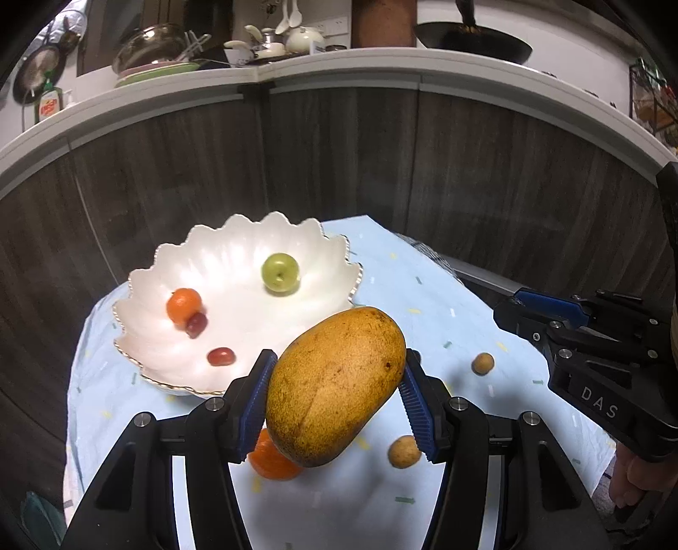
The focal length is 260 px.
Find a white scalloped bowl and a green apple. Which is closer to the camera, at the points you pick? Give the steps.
White scalloped bowl: pixel (140, 292), depth ≈ 25.9 cm
Green apple: pixel (280, 272), depth ≈ 30.2 cm
Comparison: 25.9 < 30.2
Answer: white scalloped bowl
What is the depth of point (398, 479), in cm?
16.2
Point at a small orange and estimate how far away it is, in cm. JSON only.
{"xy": [183, 306], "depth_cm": 25.7}
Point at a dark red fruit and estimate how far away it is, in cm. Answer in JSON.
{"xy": [197, 324], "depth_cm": 26.6}
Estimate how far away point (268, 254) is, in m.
0.367
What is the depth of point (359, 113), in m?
0.405
